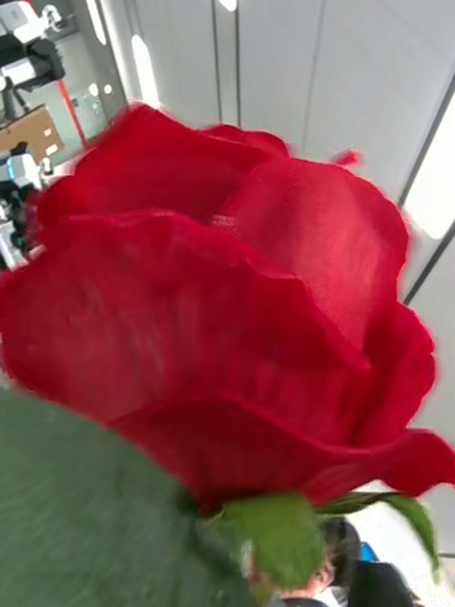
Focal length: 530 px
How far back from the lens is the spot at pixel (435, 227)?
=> I'd say 289 cm.
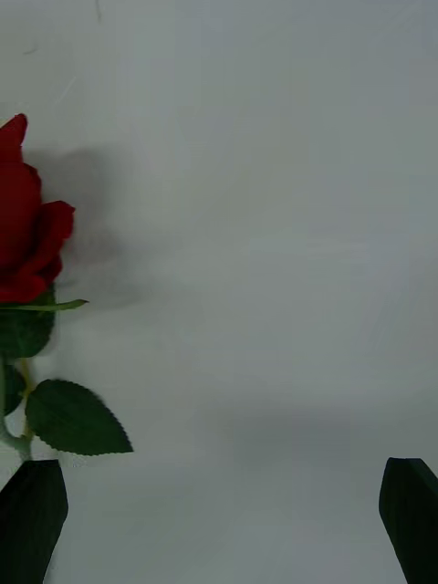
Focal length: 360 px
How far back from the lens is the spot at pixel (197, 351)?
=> I'd say 17 cm.
